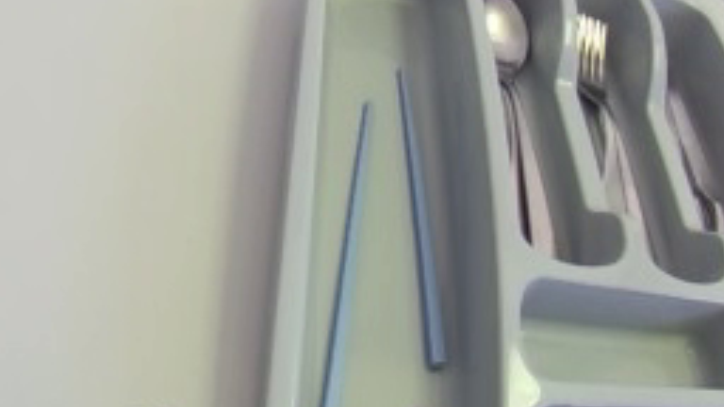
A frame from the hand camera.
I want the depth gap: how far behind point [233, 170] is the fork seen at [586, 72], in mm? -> approximately 86 millimetres
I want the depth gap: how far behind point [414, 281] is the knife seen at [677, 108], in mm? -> approximately 122 millimetres
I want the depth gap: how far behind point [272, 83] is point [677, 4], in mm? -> approximately 59 millimetres
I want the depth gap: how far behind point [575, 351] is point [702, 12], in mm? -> approximately 128 millimetres
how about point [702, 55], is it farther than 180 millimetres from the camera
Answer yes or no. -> yes
